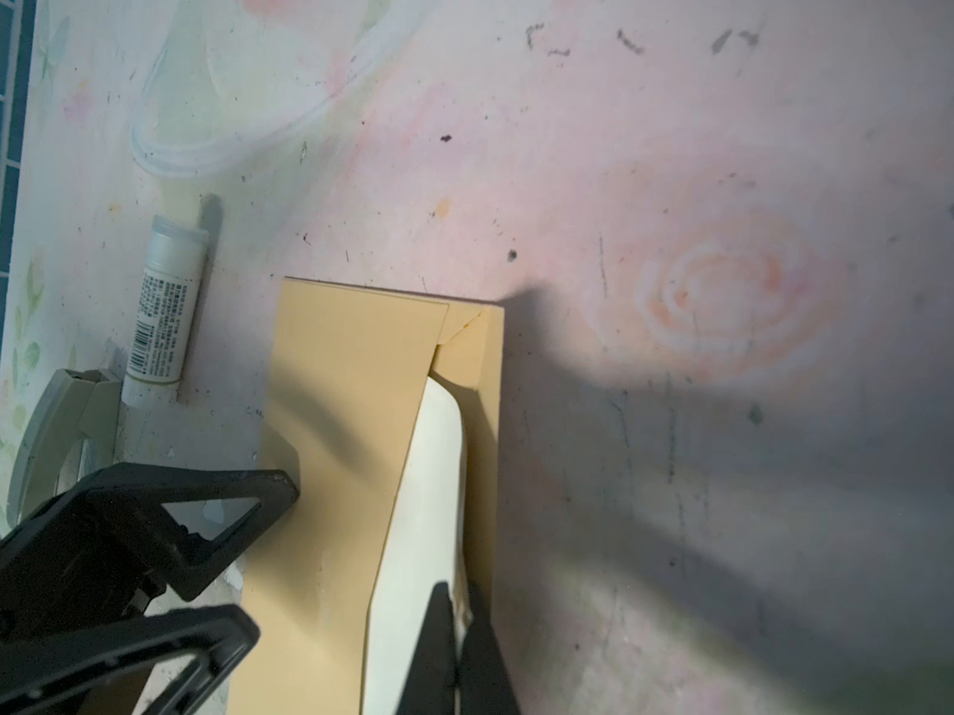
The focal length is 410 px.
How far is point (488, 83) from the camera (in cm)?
13.4
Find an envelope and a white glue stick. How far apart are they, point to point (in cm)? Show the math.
Envelope: at (362, 343), depth ≈ 15.8 cm
White glue stick: at (172, 272), depth ≈ 21.0 cm
Gap in the image plane ≈ 11.6 cm
Depth gap = 21.0 - 15.8 = 5.2 cm
Total distance = √(gap in the image plane² + depth gap²) = √(11.6² + 5.2²) = 12.7 cm
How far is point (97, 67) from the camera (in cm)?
32.6
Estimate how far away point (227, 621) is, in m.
0.12
